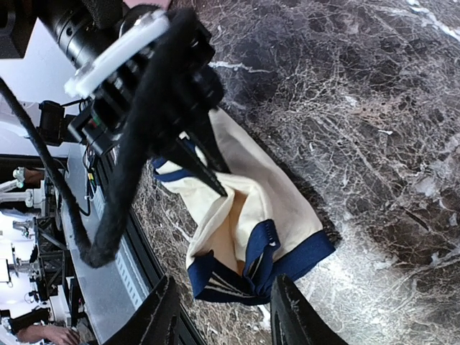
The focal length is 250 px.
1. Need depth of the fabric at column 257, row 233 from the camera. Answer in inches. Digits only.
5.4
2. Gripper aimed at the fabric at column 257, row 233, within 2 inches? (yes/no)
yes
